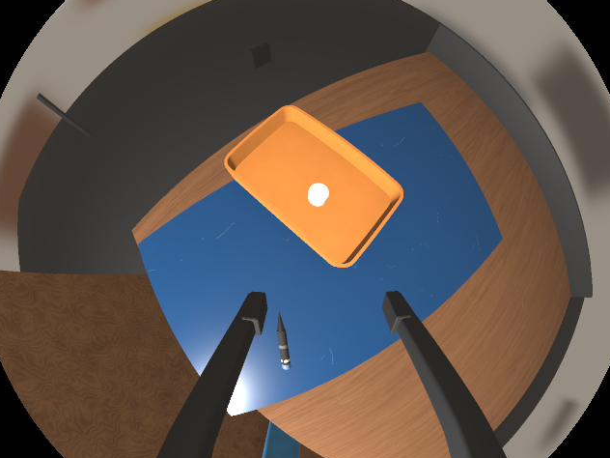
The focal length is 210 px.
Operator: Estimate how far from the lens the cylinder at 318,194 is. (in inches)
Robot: 11.9 in
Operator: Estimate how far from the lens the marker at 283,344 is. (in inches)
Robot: 10.8 in
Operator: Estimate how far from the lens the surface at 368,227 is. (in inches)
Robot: 12.4 in
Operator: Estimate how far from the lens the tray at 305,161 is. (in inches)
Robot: 13.1 in
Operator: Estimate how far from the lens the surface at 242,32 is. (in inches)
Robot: 60.1 in
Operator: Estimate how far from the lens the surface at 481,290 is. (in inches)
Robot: 12.0 in
